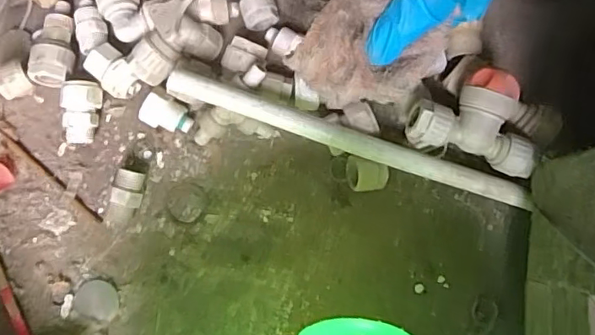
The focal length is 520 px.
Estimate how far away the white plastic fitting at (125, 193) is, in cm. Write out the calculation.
Edges: (126, 168), (113, 225)
Physical size ≈ 4.5 cm
Apparent size = √((126 − 113)² + (225 − 168)²) = 58 px
Depth = focal length × physical size / apparent size = 520 × 4.5 / 58 = 40.3 cm
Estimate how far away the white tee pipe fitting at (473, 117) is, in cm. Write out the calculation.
Edges: (406, 139), (529, 140)
Physical size ≈ 8.5 cm
Apparent size = √((529 − 406)² + (140 − 139)²) = 123 px
Depth = focal length × physical size / apparent size = 520 × 8.5 / 123 = 35.9 cm
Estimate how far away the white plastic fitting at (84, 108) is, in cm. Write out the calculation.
Edges: (81, 80), (81, 144)
Physical size ≈ 5.0 cm
Apparent size = 144 − 80 = 64 px
Depth = focal length × physical size / apparent size = 520 × 5.0 / 64 = 40.6 cm
